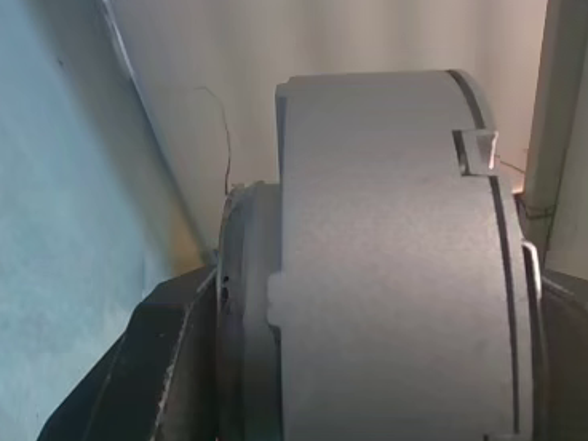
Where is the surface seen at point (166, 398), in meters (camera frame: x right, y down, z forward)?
(-0.014, 0.019, 0.068)

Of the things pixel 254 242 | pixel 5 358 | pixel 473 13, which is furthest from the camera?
pixel 473 13

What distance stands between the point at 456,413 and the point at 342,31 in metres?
0.634

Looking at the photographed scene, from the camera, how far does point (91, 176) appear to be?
476 millimetres

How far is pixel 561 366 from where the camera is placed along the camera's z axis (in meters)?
0.078

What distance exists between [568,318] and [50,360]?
284 millimetres

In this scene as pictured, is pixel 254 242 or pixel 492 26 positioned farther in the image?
pixel 492 26

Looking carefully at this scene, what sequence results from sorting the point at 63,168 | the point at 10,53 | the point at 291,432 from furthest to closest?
1. the point at 63,168
2. the point at 10,53
3. the point at 291,432

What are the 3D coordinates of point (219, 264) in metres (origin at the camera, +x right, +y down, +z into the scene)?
(-0.011, 0.007, 0.094)

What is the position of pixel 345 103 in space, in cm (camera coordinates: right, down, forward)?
(0.8, -1.8, 9.7)

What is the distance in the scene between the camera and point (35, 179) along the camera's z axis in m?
0.356

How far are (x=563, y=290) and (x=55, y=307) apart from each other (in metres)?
0.303

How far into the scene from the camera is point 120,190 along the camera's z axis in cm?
57.5

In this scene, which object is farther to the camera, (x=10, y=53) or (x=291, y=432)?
(x=10, y=53)

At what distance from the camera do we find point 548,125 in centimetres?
49.8

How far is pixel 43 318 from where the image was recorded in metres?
0.317

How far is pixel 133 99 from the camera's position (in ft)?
2.371

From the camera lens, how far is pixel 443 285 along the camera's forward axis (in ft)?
0.254

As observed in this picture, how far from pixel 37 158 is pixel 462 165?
0.331m

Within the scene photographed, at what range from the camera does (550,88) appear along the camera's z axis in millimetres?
473

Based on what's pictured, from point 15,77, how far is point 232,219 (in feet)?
1.040
